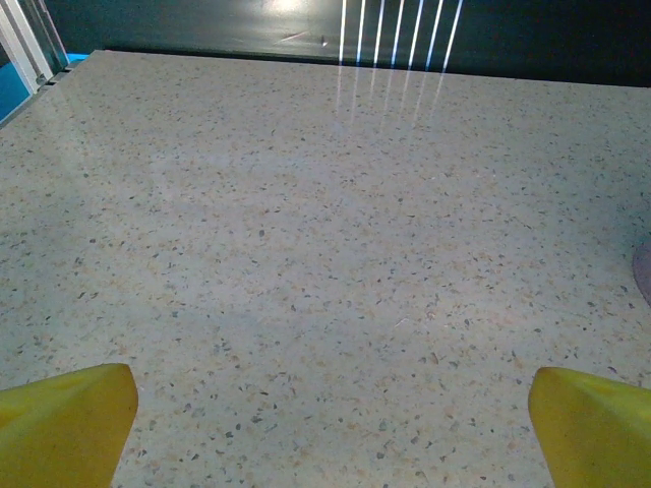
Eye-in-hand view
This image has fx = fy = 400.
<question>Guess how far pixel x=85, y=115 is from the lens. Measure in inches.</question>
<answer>12.8 inches</answer>
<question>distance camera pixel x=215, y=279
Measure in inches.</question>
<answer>8.5 inches</answer>
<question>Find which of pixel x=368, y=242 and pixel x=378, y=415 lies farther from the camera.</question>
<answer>pixel x=368, y=242</answer>
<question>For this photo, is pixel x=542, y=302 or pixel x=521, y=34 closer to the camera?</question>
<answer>pixel x=542, y=302</answer>
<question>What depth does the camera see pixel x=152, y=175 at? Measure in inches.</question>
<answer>10.8 inches</answer>
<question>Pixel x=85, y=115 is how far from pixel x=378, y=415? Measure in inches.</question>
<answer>12.8 inches</answer>
